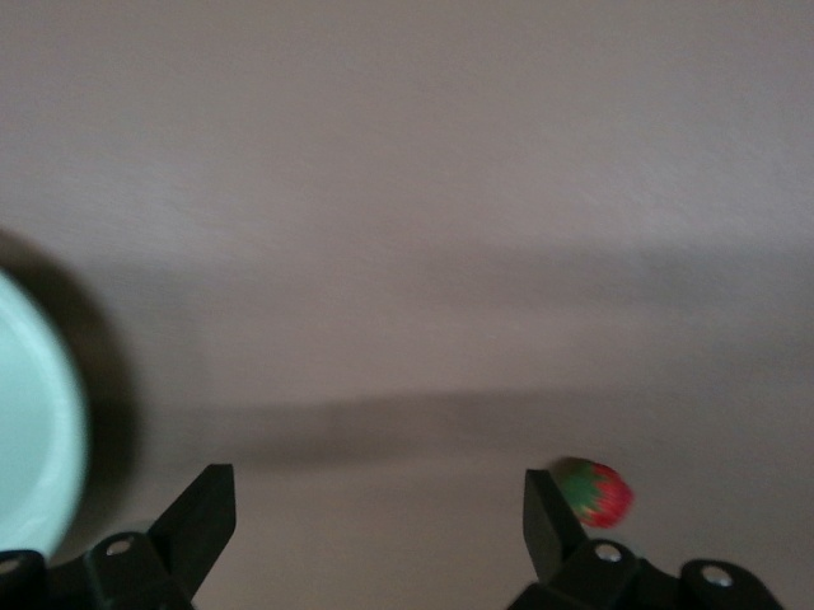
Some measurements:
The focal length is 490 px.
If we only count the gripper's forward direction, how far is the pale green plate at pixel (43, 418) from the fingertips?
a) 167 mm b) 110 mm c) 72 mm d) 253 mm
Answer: c) 72 mm
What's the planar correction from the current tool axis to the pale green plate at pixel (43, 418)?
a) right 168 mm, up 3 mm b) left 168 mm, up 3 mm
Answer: b) left 168 mm, up 3 mm
